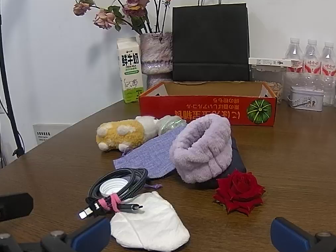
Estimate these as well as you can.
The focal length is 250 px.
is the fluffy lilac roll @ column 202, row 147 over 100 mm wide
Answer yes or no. no
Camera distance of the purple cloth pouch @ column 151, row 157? 40.4 cm.
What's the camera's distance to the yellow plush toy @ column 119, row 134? It's about 42.5 cm away.
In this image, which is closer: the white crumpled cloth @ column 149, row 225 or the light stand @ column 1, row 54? The white crumpled cloth.
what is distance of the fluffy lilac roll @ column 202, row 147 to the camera Around 29.6 cm.
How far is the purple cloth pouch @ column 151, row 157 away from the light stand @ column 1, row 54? About 83.0 cm.
